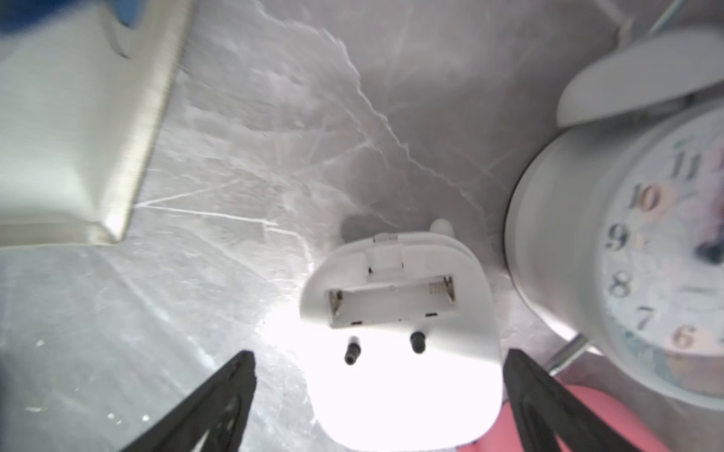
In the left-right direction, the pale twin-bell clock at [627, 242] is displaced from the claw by 9.2 cm to the right.
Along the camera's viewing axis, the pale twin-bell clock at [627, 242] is 9.2 cm out.
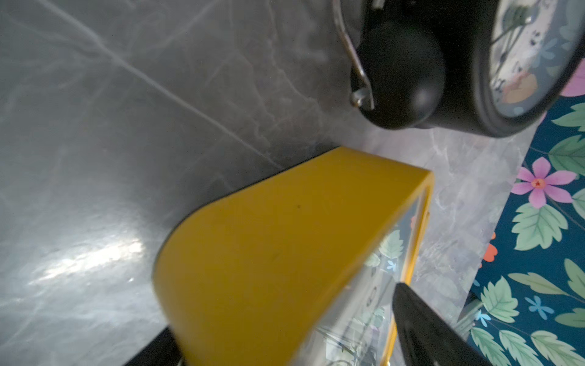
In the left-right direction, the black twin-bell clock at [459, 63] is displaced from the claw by 4.9 cm to the right.
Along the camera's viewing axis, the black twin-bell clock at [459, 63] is 6.5 cm out.
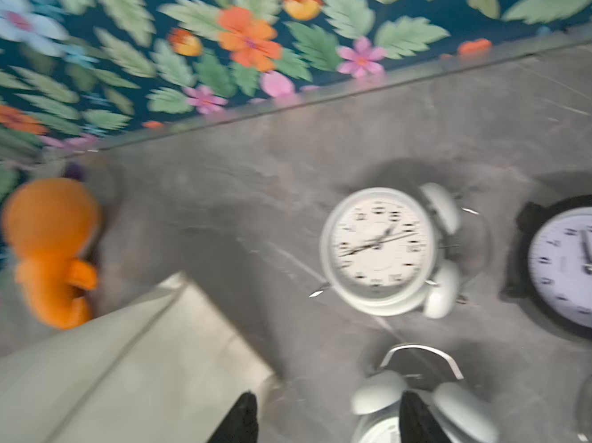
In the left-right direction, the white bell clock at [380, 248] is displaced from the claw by 5.3 cm to the right.
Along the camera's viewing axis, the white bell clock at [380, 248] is 27.0 cm out.
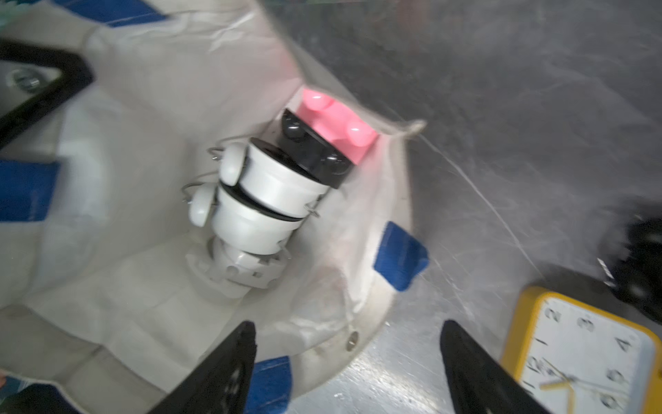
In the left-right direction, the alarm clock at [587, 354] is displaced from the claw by 22.6 cm to the right.
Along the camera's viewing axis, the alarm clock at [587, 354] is 21.5 cm out.
